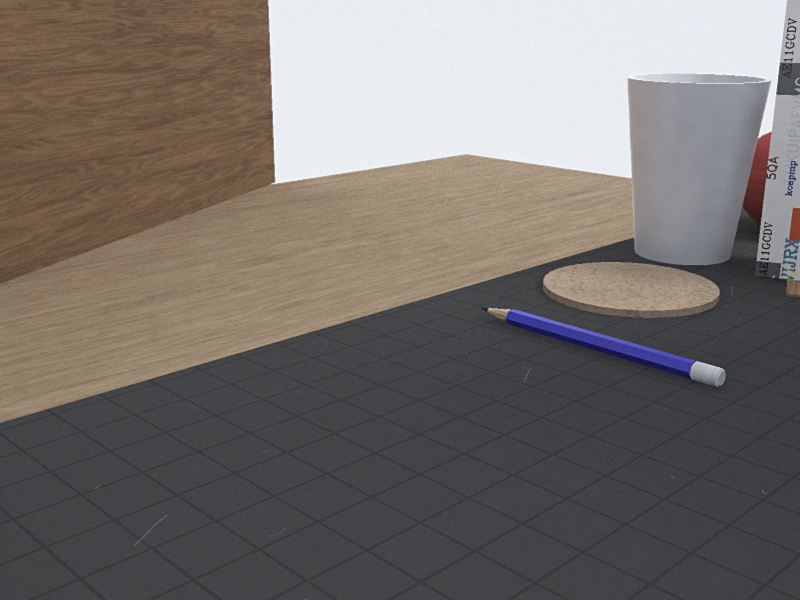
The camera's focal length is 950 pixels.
### Would the cup near (x=691, y=161) be farther from the viewpoint than pixel (x=748, y=190)? True or false?
False

### Depth reading at the pencil near (x=613, y=346)?
About 44.0 cm

### How far is the coaster near (x=631, y=289) from the pencil near (x=613, y=346)?
About 10.3 cm

